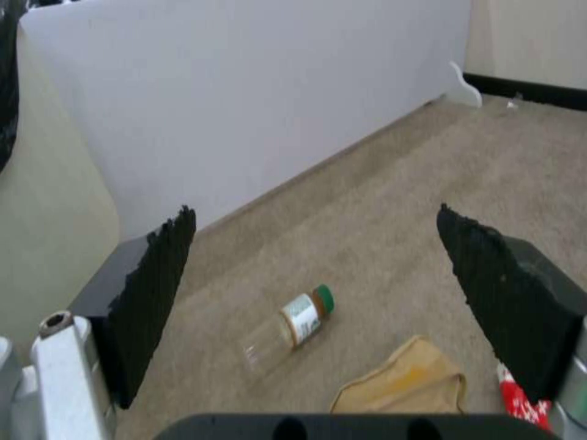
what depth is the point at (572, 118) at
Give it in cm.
89.3 centimeters
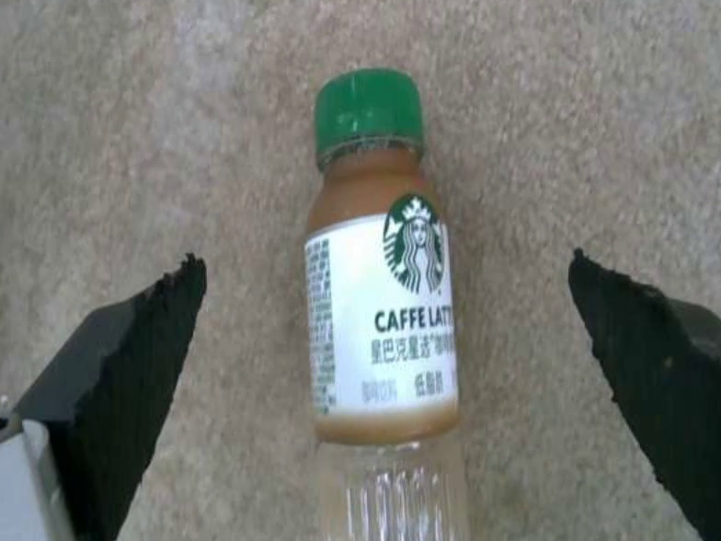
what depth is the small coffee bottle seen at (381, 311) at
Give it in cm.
13.7 centimeters
